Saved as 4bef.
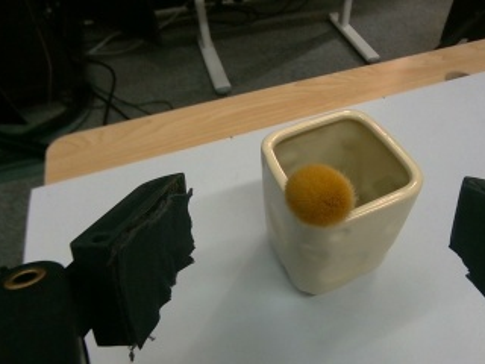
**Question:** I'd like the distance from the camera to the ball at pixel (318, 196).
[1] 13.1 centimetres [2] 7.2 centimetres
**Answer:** [1]

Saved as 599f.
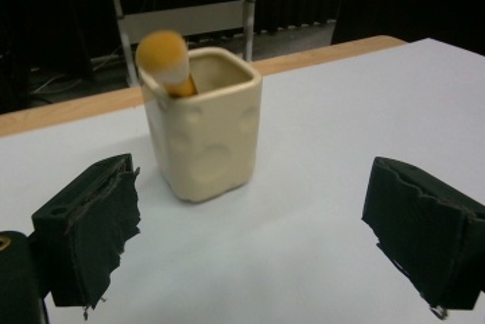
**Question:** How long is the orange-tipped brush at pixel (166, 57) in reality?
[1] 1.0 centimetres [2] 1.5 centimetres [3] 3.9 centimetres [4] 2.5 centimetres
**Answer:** [3]

